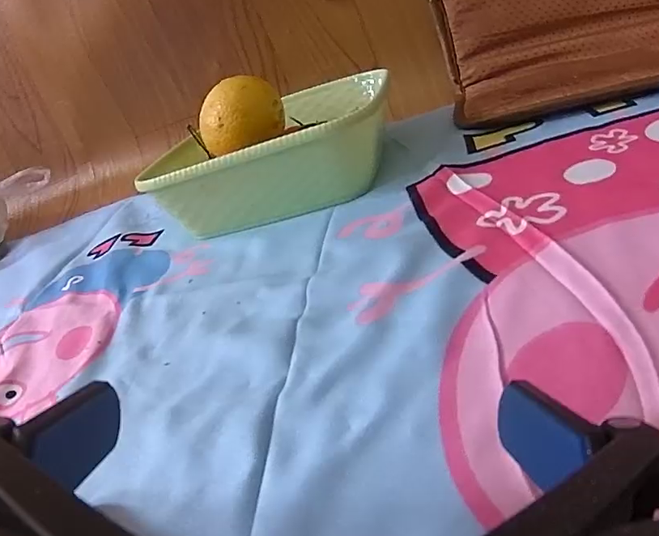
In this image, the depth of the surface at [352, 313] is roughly 25.9cm.
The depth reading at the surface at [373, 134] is 36.7cm.
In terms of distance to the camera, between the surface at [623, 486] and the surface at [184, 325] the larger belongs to the surface at [184, 325].
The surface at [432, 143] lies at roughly 41.9cm from the camera.
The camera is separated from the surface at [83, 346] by 32.4cm.
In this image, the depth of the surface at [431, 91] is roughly 54.3cm.
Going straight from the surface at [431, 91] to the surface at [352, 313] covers 34.9cm.
